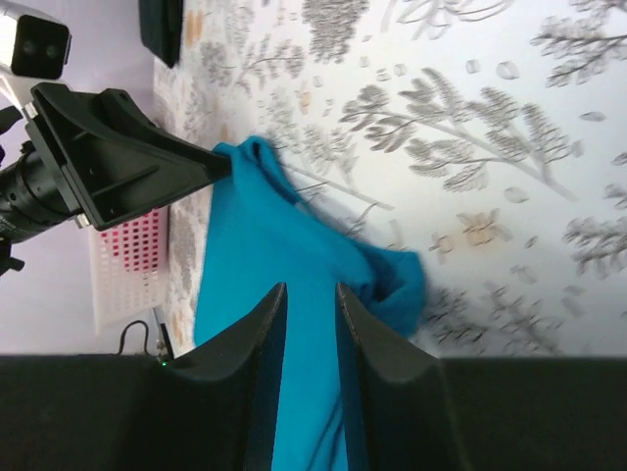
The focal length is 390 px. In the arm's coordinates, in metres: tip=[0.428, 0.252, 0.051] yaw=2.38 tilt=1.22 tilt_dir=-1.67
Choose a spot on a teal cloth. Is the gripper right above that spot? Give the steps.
Teal cloth: pixel (265, 242)
Where the gripper would land: (381, 282)
Error right in the image ≈ -0.095 m
Error up in the image ≈ 0.014 m
Image right, in the arm's axes = (cos(yaw), sin(yaw)) = (cos(2.38), sin(2.38)) = (-0.724, 0.690)
Image up, in the arm's axes = (-sin(yaw), cos(yaw)) = (-0.690, -0.724)
Move = error right × image right + error up × image up = -0.095 × (-0.724, 0.690) + 0.014 × (-0.690, -0.724) = (0.059, -0.076) m
Goal = tip + move = (0.428, 0.252) + (0.059, -0.076) = (0.487, 0.176) m
Distance to move = √(0.059² + (-0.076)²) = 0.096 m
Lined up (within 0.02 m)? 0.096 ≥ 0.02, so no
